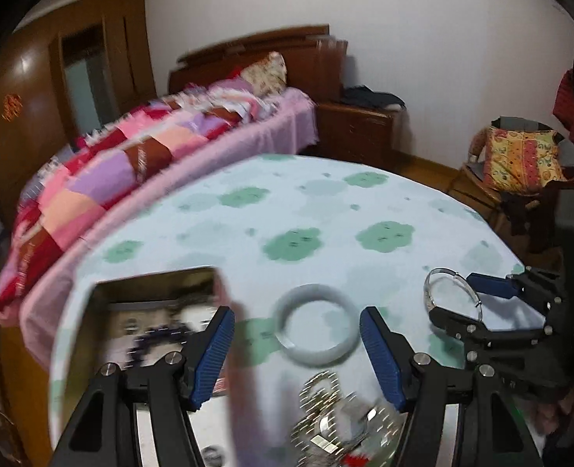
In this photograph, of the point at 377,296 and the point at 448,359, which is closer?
the point at 448,359

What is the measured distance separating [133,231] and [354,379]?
13.04 inches

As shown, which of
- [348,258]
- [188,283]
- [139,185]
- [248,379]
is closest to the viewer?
[248,379]

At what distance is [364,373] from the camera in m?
0.152

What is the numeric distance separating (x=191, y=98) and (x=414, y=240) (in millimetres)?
1643

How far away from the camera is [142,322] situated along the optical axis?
19.1 centimetres

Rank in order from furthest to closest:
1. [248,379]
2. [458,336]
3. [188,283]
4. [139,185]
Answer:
[139,185] → [188,283] → [248,379] → [458,336]

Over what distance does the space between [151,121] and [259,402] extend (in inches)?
50.25

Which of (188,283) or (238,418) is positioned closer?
(238,418)

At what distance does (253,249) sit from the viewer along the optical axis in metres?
0.260

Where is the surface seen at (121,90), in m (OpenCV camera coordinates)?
(-2.105, -1.841, 2.075)

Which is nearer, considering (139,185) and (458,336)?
(458,336)

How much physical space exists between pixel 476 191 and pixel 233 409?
1180mm

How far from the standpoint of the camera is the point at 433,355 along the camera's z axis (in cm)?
14.9

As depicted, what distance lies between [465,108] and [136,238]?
1.880 m

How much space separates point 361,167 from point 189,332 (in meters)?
0.336

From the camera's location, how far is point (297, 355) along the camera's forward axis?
16.9cm

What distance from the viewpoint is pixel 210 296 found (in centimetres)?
20.9

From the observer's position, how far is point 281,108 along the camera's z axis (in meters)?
1.314

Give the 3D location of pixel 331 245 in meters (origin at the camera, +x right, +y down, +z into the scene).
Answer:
(0.048, 0.013, 0.253)

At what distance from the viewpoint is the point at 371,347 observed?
9.3cm

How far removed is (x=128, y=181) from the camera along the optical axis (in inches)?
27.22

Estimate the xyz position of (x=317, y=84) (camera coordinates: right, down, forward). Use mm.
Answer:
(196, -1027, 1413)
